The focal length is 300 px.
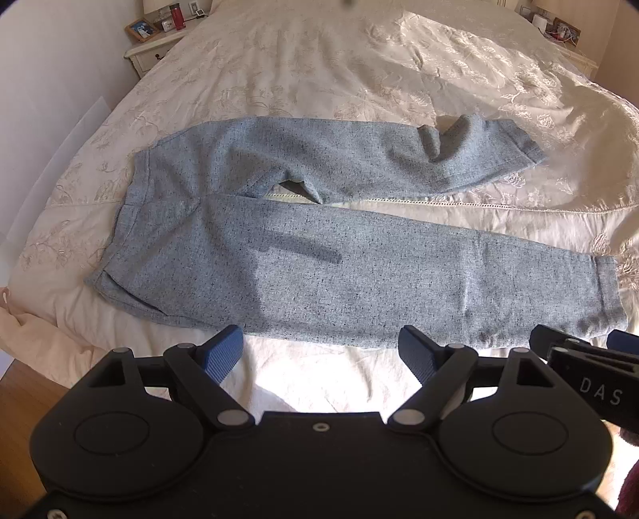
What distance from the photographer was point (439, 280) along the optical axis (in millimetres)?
369

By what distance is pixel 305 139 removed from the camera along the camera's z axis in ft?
1.586

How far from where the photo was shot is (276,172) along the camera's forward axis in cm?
40.8

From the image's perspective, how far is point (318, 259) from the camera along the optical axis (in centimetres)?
39.3

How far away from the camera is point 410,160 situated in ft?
1.487

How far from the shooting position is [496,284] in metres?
0.361

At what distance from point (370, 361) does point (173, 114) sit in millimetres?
690

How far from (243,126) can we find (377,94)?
29.2 centimetres

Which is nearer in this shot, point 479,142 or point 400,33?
point 479,142

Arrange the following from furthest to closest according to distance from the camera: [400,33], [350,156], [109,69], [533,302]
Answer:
1. [109,69]
2. [400,33]
3. [350,156]
4. [533,302]

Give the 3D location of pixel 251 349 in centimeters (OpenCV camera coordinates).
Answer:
(-9.2, 9.9, 34.0)

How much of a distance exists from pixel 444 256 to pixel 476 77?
0.587m

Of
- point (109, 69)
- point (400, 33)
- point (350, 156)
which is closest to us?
point (350, 156)

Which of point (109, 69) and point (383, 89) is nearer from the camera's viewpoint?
point (383, 89)

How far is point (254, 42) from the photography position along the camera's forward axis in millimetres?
769

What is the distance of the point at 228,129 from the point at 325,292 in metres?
0.358

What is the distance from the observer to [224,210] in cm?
41.4

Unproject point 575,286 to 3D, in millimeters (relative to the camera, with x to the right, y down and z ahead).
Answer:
(382, 32, 341)

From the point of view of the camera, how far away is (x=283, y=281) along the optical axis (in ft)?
1.249

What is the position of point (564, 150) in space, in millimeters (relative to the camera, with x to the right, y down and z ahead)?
(520, -254, 464)

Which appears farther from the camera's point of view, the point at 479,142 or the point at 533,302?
the point at 479,142

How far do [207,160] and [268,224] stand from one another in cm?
18.7

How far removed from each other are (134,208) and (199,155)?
0.152 m
